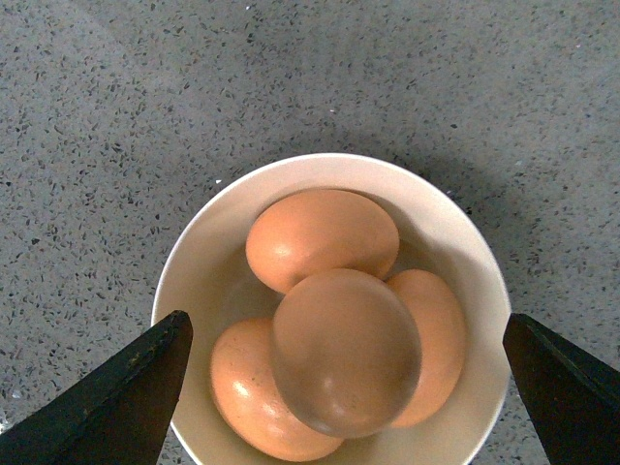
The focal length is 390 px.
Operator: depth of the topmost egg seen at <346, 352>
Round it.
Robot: 4 inches.
